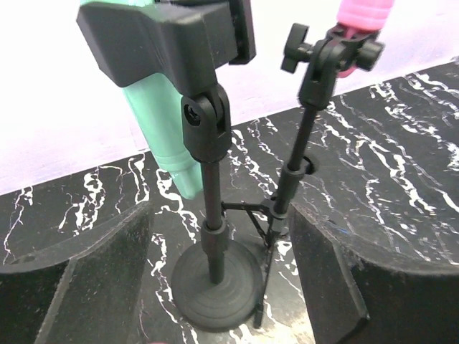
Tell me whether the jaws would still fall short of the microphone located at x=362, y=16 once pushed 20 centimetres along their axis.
No.

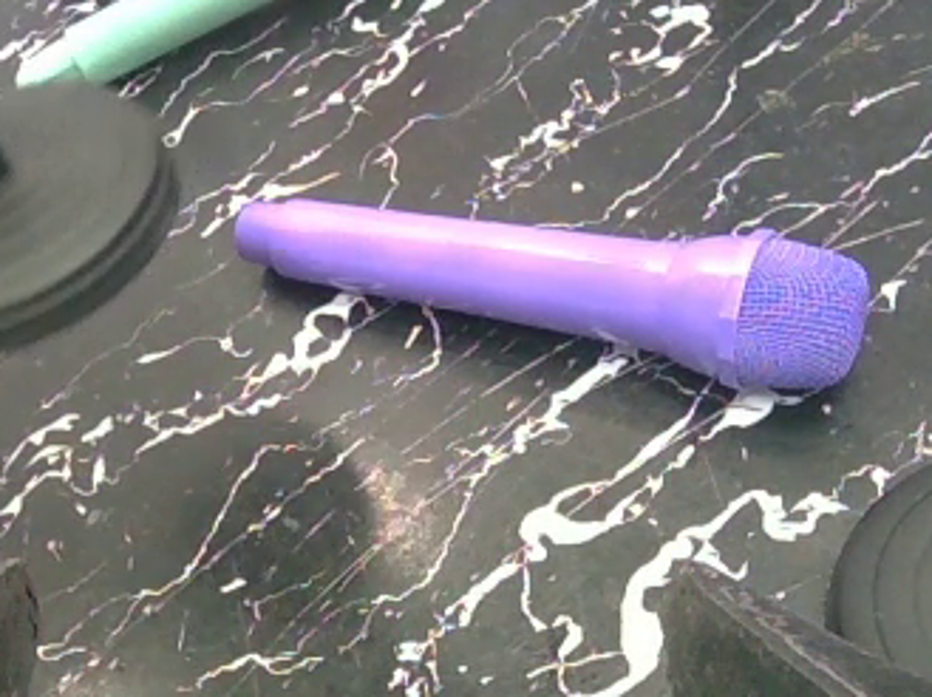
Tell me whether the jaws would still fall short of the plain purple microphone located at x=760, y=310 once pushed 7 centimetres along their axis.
Yes.

